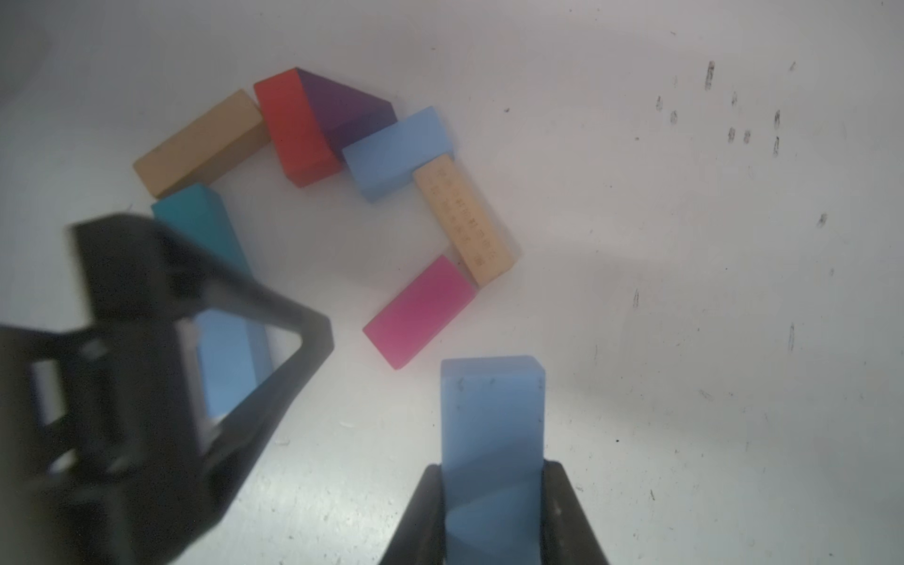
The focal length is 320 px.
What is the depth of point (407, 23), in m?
0.212
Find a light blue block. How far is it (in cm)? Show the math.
Location: (481, 479)
Edge pixels: (442, 460), (543, 460)
Size in pixels = 543 - 442 = 101 px
Physical size: about 2.5 cm
Distance = focal length * physical size / size in pixels = 320 * 2.5 / 101 = 7.9 cm
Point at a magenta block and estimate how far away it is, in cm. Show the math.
Location: (431, 301)
Edge pixels: (379, 350), (460, 273)
Size in pixels = sqrt((460 - 379)^2 + (350 - 273)^2) = 112 px
Physical size: about 5.7 cm
Distance = focal length * physical size / size in pixels = 320 * 5.7 / 112 = 16.3 cm
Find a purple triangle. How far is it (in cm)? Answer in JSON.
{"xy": [353, 114], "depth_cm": 16.9}
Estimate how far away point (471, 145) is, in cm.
20.1
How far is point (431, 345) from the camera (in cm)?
18.1
